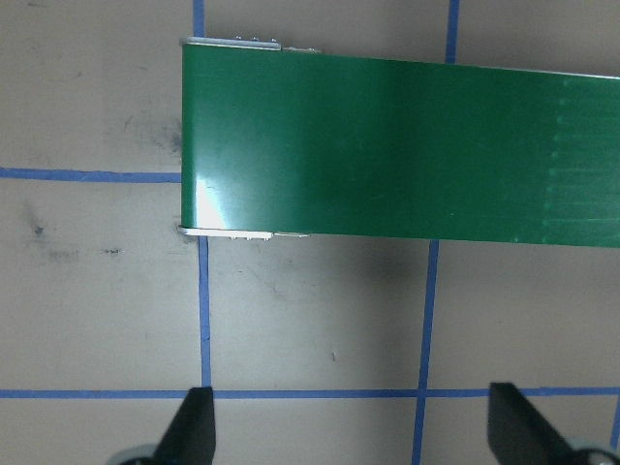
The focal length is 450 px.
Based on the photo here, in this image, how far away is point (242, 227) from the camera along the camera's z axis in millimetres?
387

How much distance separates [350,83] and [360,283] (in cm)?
20.9

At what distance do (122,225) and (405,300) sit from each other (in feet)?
1.003

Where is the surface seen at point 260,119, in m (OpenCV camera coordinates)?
(-0.046, -0.092, 0.373)

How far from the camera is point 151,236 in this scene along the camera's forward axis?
0.457 metres

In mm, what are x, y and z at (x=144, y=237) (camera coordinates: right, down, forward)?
(-174, 8, 457)

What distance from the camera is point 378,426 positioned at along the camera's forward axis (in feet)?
1.686

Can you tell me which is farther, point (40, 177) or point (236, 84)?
point (40, 177)

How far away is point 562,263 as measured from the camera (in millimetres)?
489

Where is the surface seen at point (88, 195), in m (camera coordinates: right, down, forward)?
(-0.226, -0.034, 0.446)

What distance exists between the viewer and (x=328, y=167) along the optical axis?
0.384 meters

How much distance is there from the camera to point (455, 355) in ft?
1.647

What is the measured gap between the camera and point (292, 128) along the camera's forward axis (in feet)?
1.235

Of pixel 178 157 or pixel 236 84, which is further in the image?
pixel 178 157

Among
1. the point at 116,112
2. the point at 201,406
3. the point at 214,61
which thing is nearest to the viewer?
the point at 201,406

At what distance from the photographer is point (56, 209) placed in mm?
447

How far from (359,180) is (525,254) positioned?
0.732 feet

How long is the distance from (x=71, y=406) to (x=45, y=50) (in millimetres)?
368

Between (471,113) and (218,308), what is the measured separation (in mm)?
313

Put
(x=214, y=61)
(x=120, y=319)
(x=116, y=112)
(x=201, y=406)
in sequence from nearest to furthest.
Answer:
(x=201, y=406)
(x=214, y=61)
(x=116, y=112)
(x=120, y=319)

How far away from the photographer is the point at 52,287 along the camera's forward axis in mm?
461

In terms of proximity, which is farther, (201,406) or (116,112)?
(116,112)

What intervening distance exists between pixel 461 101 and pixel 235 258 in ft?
0.865
